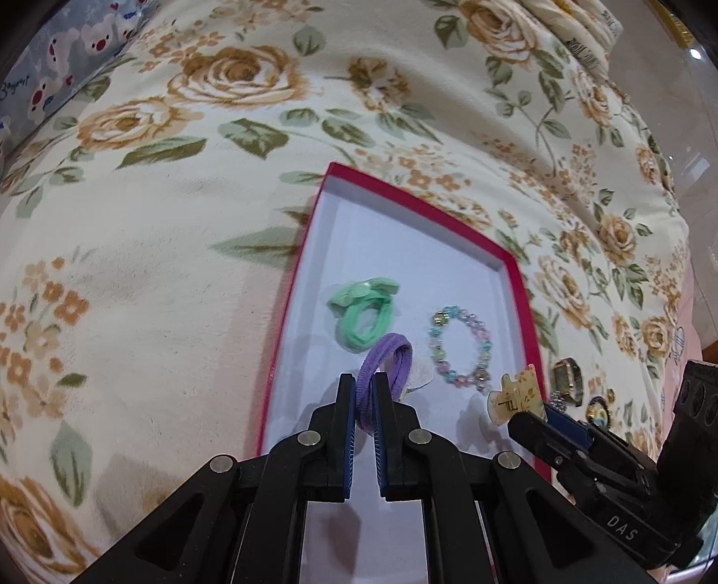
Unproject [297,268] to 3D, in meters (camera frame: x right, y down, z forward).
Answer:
(-0.035, -0.013, 0.160)

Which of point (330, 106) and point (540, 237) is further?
point (540, 237)

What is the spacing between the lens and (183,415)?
11.9 centimetres

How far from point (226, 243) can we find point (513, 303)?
261 millimetres

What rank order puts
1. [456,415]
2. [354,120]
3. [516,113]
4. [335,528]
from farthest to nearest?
[516,113] > [354,120] > [456,415] > [335,528]

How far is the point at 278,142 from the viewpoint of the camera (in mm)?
266

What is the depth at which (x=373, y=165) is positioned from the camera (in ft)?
0.998

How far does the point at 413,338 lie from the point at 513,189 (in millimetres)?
376

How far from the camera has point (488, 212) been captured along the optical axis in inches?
13.64

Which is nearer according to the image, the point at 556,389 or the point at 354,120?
the point at 556,389

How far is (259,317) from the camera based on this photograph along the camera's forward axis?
160mm

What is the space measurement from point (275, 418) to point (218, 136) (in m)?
0.273

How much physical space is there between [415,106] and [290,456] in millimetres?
460

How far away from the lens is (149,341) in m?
0.133

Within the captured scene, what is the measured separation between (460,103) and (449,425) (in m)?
0.442

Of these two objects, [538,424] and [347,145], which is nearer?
[538,424]

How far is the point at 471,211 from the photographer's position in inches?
13.15

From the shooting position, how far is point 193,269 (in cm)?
16.3

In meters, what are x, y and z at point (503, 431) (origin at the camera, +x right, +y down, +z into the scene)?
(0.117, 0.111, 0.190)

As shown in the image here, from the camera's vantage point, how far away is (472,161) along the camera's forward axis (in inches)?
15.60

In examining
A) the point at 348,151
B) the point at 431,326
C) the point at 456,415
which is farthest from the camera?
the point at 348,151

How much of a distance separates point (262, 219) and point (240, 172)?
70 mm

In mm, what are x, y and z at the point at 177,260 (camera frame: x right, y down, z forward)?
(-121, -23, 163)
